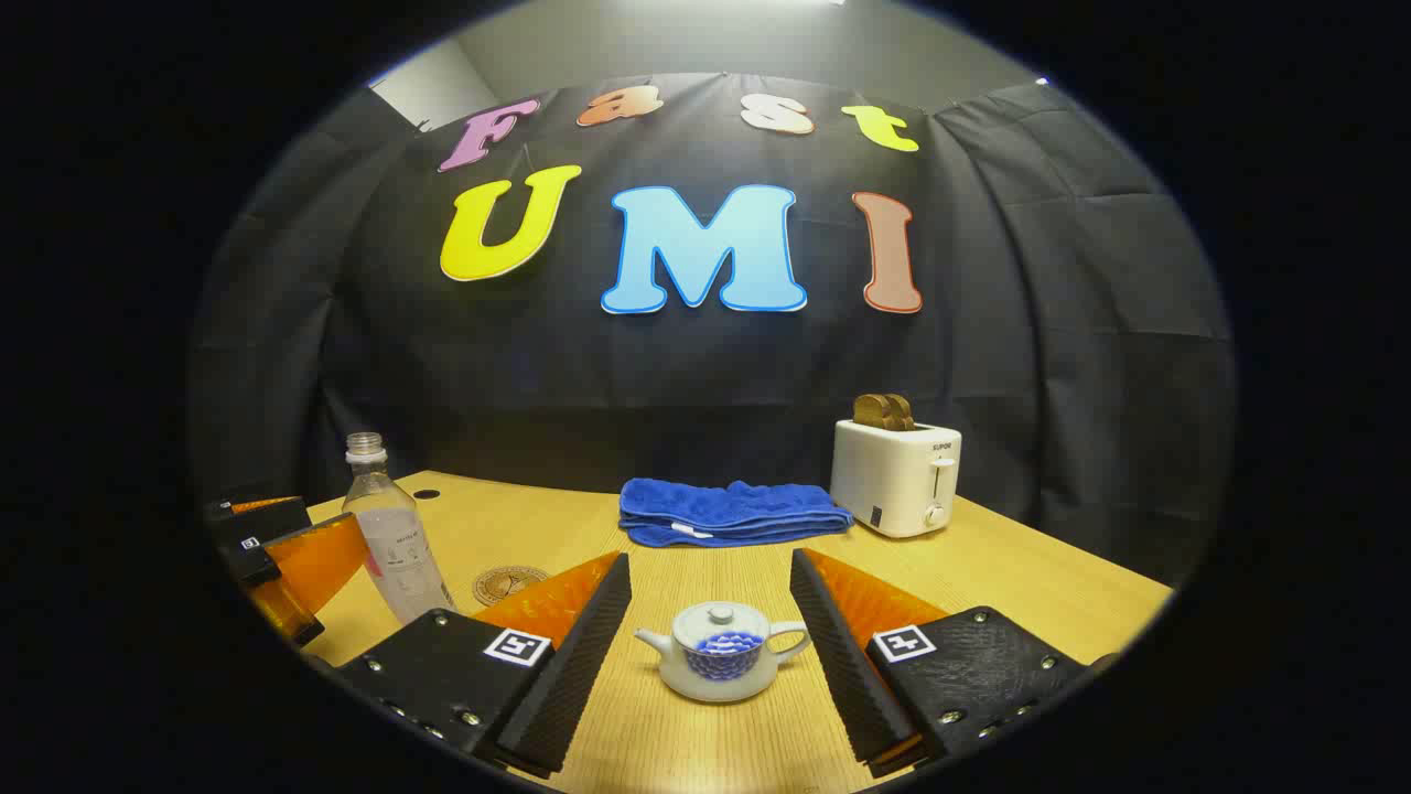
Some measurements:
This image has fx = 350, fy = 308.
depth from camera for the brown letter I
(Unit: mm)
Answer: approx. 647 millimeters
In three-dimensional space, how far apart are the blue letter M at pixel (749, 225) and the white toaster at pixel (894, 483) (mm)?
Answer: approx. 592 millimeters
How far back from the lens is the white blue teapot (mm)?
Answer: approx. 140 millimeters
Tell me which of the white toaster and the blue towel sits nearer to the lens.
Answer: the white toaster
